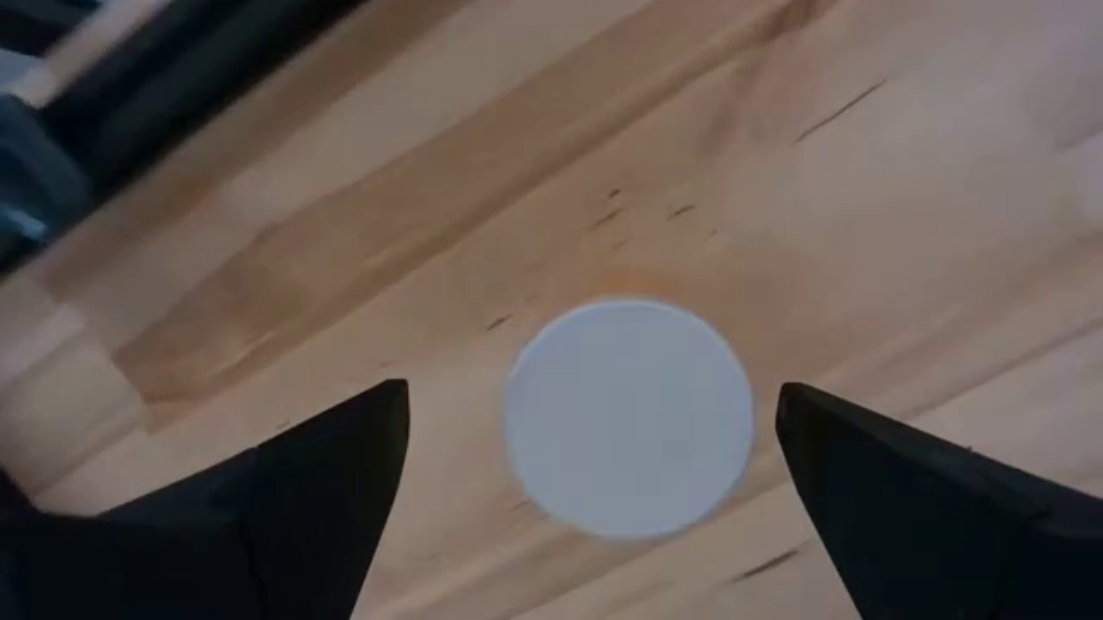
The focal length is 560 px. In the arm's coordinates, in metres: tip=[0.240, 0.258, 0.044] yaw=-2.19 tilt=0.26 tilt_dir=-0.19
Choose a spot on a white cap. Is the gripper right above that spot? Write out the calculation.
White cap: pixel (629, 415)
Going straight down, the gripper lands at: (606, 412)
Error right in the image ≈ 0.004 m
Error up in the image ≈ 0.003 m
Image right, in the arm's axes = (cos(yaw), sin(yaw)) = (cos(-2.19), sin(-2.19)) = (-0.580, -0.814)
Image up, in the arm's axes = (-sin(yaw), cos(yaw)) = (0.814, -0.580)
Move = error right · image right + error up · image up = 0.004 · (-0.580, -0.814) + 0.003 · (0.814, -0.580) = (0.000, -0.005) m
Target = tip + move = (0.240, 0.258) + (0.000, -0.005) = (0.240, 0.253) m
Length of the move = √(0.000² + (-0.005)²) = 0.005 m
Lined up (within 0.02 m)? 0.005 < 0.02, so yes
